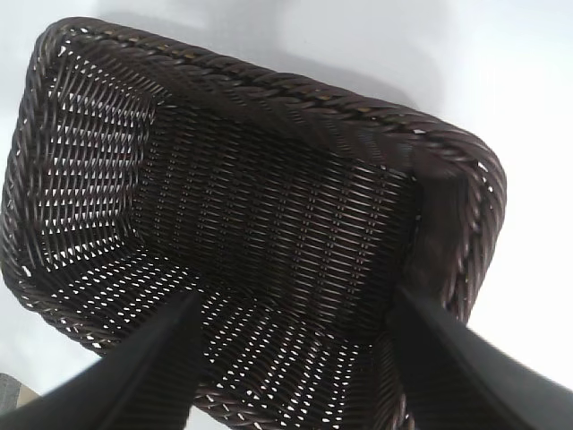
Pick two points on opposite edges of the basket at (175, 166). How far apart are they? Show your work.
Actual size ≈ 28.8 cm
Opposite edges: (6, 174), (469, 311)
Size in the image = √((469 - 6)² + (311 - 174)²) = 483 px
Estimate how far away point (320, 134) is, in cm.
28.8
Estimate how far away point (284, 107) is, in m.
0.25
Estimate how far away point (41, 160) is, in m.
0.30
